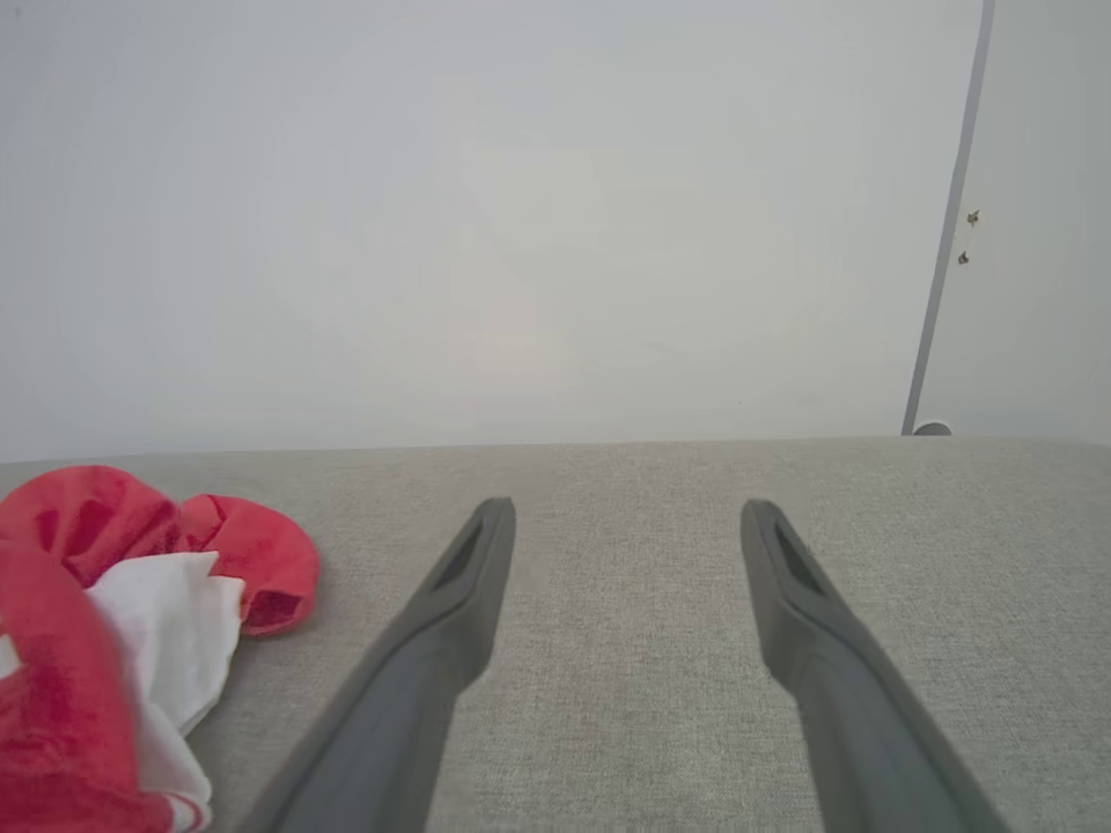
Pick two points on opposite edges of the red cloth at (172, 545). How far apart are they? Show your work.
Actual size ≈ 12.6 cm
Edges: (7, 496), (314, 587)
Size in the image = sqrt((314 - 7)^2 + (587 - 496)^2) = 320 px
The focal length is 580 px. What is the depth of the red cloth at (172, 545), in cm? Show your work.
Depth = focal length * actual size / size in the image = 580 * 12.6 / 320 = 22.8 cm
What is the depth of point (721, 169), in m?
0.487
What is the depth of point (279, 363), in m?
0.567
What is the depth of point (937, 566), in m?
0.273
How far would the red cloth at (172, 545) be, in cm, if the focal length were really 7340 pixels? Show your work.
Depth = focal length * actual size / size in the image = 7340 * 12.6 / 320 = 289.0 cm
